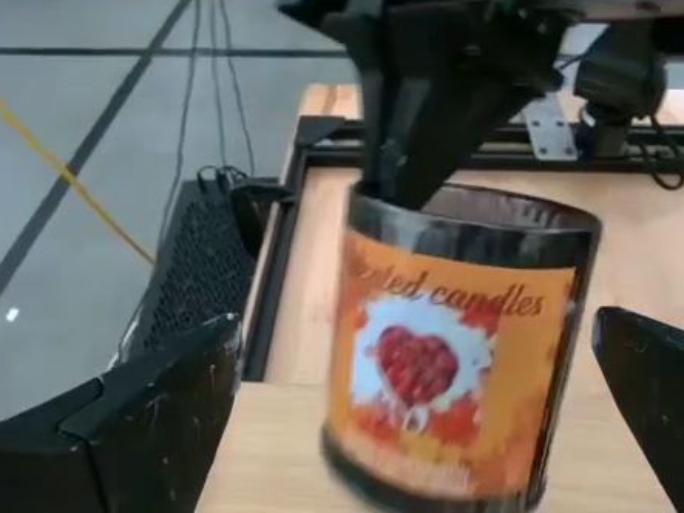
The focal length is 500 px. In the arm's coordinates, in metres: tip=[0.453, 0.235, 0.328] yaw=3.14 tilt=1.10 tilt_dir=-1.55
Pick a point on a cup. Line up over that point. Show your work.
Cup: at (465, 271)
Where the gripper would land: (414, 384)
Error right in the picture ≈ 0.014 m
Error up in the picture ≈ 0.017 m
Picture right, in the arm's axes = (cos(yaw), sin(yaw)) = (cos(3.14), sin(3.14)) = (-1.000, 0.002)
Picture up, in the arm's axes = (-sin(yaw), cos(yaw)) = (-0.002, -1.000)
Move = error right × picture right + error up × picture up = 0.014 × (-1.000, 0.002) + 0.017 × (-0.002, -1.000) = (-0.014, -0.017) m
Goal = tip + move = (0.453, 0.235) + (-0.014, -0.017) = (0.439, 0.218) m
Distance to move = √((-0.014)² + (-0.017)²) = 0.022 m
Already lined up (within 0.02 m)? 0.022 ≥ 0.02, so no
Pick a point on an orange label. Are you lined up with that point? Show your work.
Orange label: at (448, 325)
Where the gripper would land: (414, 384)
Error right in the picture ≈ 0.010 m
Error up in the picture ≈ 0.009 m
Picture right, in the arm's axes = (cos(yaw), sin(yaw)) = (cos(3.14), sin(3.14)) = (-1.000, 0.002)
Picture up, in the arm's axes = (-sin(yaw), cos(yaw)) = (-0.002, -1.000)
Move = error right × picture right + error up × picture up = 0.010 × (-1.000, 0.002) + 0.009 × (-0.002, -1.000) = (-0.010, -0.009) m
Goal = tip + move = (0.453, 0.235) + (-0.010, -0.009) = (0.443, 0.226) m
Distance to move = √((-0.010)² + (-0.009)²) = 0.013 m
Lined up (within 0.02 m)? 0.013 < 0.02, so yes
